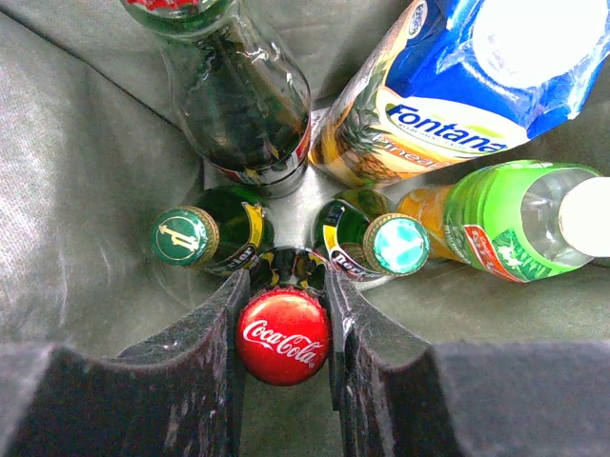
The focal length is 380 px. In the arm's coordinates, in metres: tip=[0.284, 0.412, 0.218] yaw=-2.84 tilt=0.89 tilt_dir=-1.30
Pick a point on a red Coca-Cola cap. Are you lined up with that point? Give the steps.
Red Coca-Cola cap: at (283, 335)
Spot straight below the gripper: (289, 276)
Error right in the image ≈ -0.001 m
Error up in the image ≈ -0.011 m
Image right, in the arm's axes = (cos(yaw), sin(yaw)) = (cos(-2.84), sin(-2.84)) = (-0.955, -0.297)
Image up, in the arm's axes = (-sin(yaw), cos(yaw)) = (0.297, -0.955)
Move = error right × image right + error up × image up = -0.001 × (-0.955, -0.297) + (-0.011) × (0.297, -0.955) = (-0.002, 0.011) m
New position = tip + move = (0.284, 0.412) + (-0.002, 0.011) = (0.282, 0.423) m
Length of the move = √((-0.002)² + 0.011²) = 0.011 m
Lined up (within 0.02 m)? 0.011 < 0.02, so yes
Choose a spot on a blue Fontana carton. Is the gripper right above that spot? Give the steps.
Blue Fontana carton: at (457, 86)
Spot straight below the gripper: (289, 276)
Error right in the image ≈ 0.060 m
Error up in the image ≈ 0.068 m
Image right, in the arm's axes = (cos(yaw), sin(yaw)) = (cos(-2.84), sin(-2.84)) = (-0.955, -0.297)
Image up, in the arm's axes = (-sin(yaw), cos(yaw)) = (0.297, -0.955)
Move = error right × image right + error up × image up = 0.060 × (-0.955, -0.297) + 0.068 × (0.297, -0.955) = (-0.037, -0.083) m
New position = tip + move = (0.284, 0.412) + (-0.037, -0.083) = (0.247, 0.329) m
Length of the move = √((-0.037)² + (-0.083)²) = 0.091 m
Lined up (within 0.02 m)? 0.091 ≥ 0.02, so no
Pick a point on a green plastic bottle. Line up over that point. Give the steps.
Green plastic bottle: at (505, 219)
Spot straight below the gripper: (289, 276)
Error right in the image ≈ 0.098 m
Error up in the image ≈ 0.023 m
Image right, in the arm's axes = (cos(yaw), sin(yaw)) = (cos(-2.84), sin(-2.84)) = (-0.955, -0.297)
Image up, in the arm's axes = (-sin(yaw), cos(yaw)) = (0.297, -0.955)
Move = error right × image right + error up × image up = 0.098 × (-0.955, -0.297) + 0.023 × (0.297, -0.955) = (-0.087, -0.051) m
New position = tip + move = (0.284, 0.412) + (-0.087, -0.051) = (0.197, 0.361) m
Length of the move = √((-0.087)² + (-0.051)²) = 0.101 m
Lined up before the move (within 0.02 m)? 0.101 ≥ 0.02, so no
